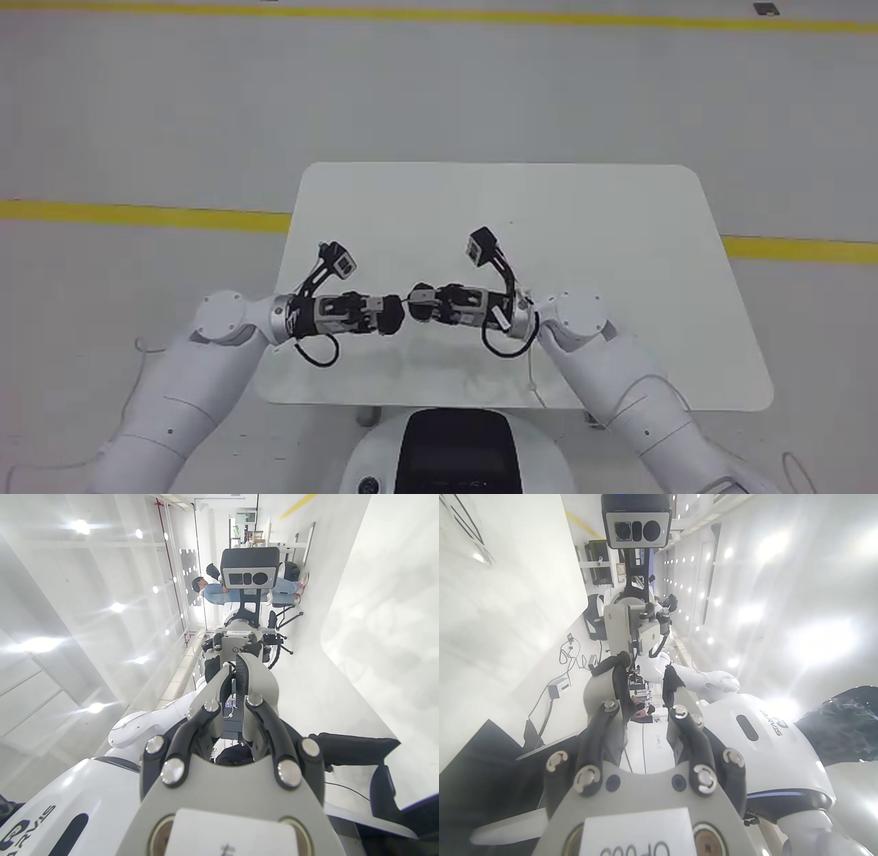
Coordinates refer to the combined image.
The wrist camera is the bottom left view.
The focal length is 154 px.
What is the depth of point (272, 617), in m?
2.488
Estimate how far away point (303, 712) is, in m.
2.022
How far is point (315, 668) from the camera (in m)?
1.752
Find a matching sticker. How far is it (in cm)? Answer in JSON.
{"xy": [237, 836], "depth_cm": 4.3}
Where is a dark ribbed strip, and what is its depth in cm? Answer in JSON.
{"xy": [241, 685], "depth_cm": 11.7}
